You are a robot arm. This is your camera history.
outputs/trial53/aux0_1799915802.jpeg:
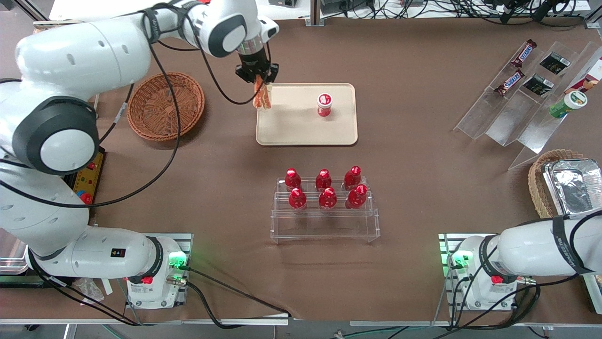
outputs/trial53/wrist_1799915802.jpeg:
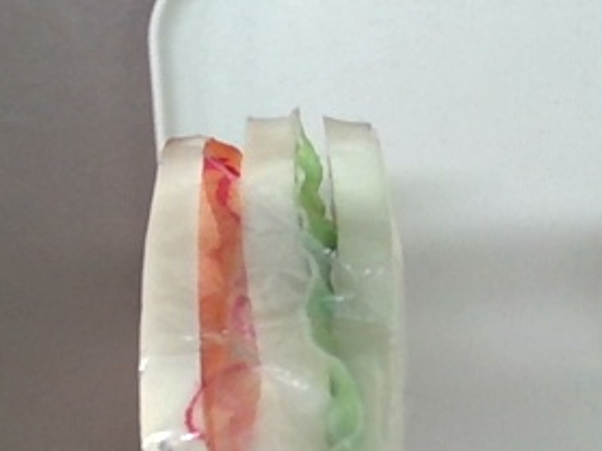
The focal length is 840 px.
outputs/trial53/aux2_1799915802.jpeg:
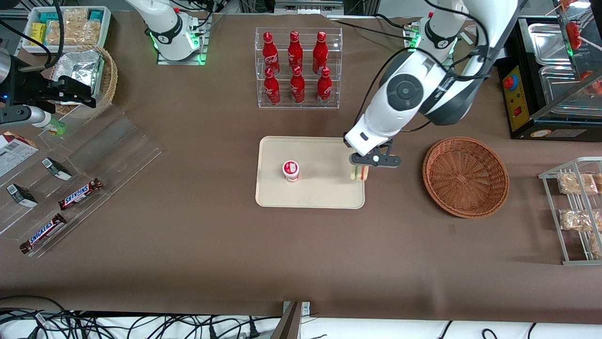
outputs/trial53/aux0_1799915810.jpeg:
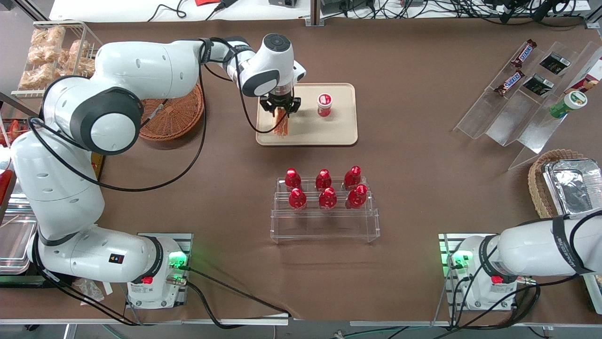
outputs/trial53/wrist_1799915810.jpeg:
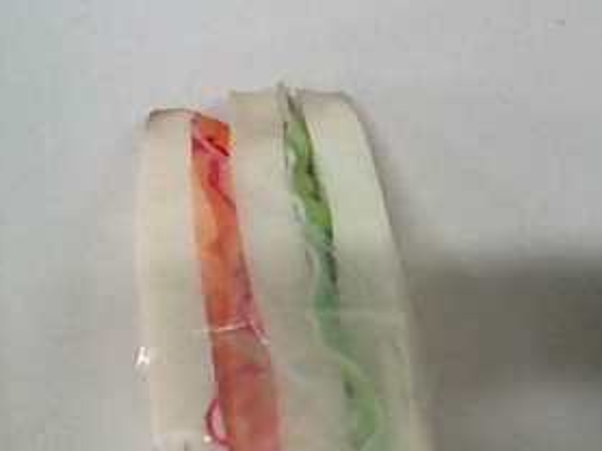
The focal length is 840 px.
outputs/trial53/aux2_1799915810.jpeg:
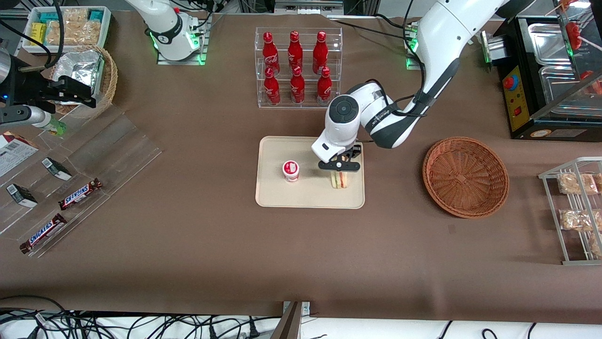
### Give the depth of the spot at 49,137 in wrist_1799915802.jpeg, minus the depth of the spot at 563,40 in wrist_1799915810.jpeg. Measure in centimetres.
14.4 cm

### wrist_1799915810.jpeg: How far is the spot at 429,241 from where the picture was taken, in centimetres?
19.5 cm

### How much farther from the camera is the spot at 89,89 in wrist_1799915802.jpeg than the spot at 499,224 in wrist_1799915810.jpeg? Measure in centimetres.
13.6 cm

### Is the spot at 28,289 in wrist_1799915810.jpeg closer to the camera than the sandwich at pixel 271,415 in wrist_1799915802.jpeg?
no

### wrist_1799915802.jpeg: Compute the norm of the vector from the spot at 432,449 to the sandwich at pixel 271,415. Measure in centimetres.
25.5 cm

